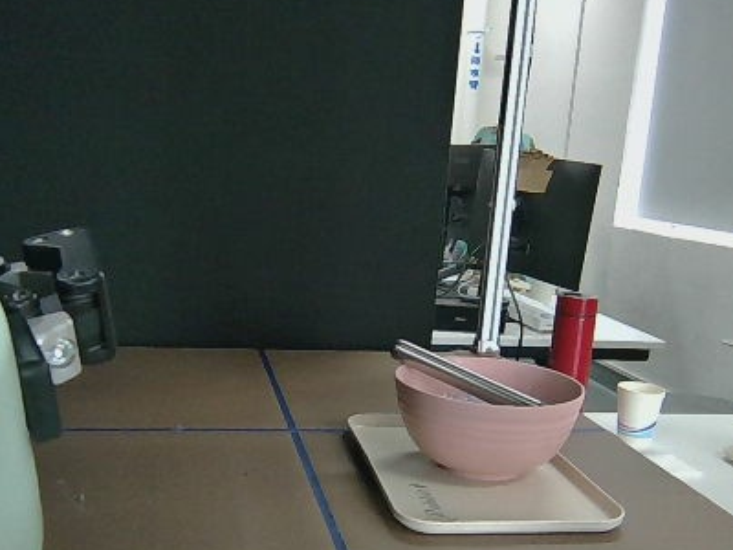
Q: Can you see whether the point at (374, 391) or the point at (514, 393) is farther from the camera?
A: point at (374, 391)
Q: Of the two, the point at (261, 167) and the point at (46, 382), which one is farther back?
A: point at (261, 167)
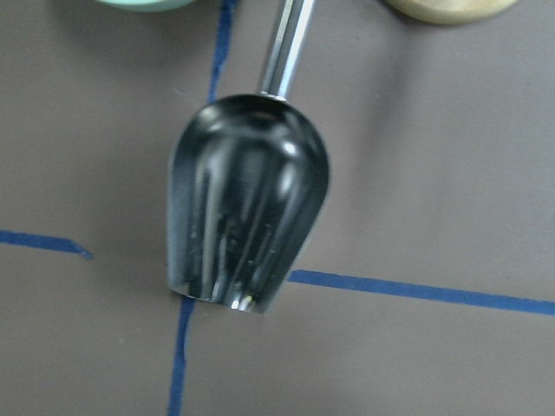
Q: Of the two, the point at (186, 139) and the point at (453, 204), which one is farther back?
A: point at (453, 204)
